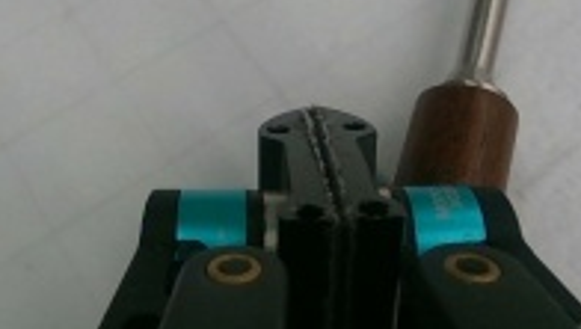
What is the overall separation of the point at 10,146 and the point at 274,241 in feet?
0.197

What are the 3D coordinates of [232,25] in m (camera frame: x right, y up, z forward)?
(-0.012, 0.027, 0.126)

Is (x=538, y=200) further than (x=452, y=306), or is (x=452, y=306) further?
(x=538, y=200)

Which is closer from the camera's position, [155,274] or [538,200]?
[155,274]

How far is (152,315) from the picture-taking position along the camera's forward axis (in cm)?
7.2

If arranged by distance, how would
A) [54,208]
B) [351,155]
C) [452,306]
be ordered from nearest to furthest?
[452,306] → [351,155] → [54,208]

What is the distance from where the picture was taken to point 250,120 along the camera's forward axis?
0.118m

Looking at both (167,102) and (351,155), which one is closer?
(351,155)

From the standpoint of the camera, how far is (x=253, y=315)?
0.062 metres

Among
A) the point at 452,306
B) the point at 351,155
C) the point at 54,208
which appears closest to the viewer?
the point at 452,306

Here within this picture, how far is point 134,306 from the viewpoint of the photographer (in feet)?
0.240

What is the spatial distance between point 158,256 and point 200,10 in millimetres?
63

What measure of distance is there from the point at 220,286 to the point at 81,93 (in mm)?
66

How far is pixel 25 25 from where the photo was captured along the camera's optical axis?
123 mm

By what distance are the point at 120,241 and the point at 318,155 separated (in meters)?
0.041

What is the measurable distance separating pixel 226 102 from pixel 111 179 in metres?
0.025

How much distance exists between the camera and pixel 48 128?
0.377 ft

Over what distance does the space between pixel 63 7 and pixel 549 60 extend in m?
0.096

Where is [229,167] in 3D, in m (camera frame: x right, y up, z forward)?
(-0.011, 0.000, 0.114)

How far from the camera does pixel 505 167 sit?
99 mm

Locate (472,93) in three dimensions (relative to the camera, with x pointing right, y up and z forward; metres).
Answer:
(0.027, 0.011, 0.097)

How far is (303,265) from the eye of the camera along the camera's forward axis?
77 mm

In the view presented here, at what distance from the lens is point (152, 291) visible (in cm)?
7.5
